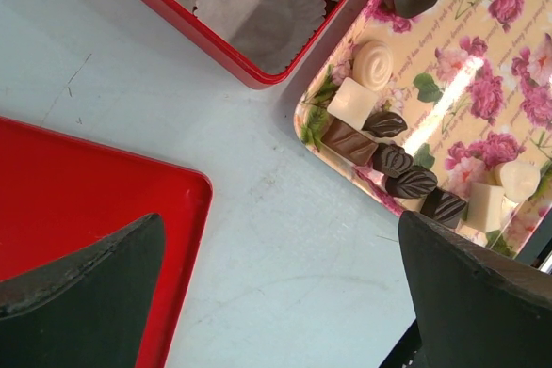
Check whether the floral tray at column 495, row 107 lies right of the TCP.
Yes
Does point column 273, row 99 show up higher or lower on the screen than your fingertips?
Higher
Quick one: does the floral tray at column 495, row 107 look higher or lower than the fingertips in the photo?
Higher
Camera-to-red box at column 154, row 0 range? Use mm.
Approx. 226 millimeters
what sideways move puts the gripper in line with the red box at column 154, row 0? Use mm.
Left 71 millimeters
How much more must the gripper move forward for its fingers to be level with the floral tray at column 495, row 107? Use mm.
Approx. 152 millimeters
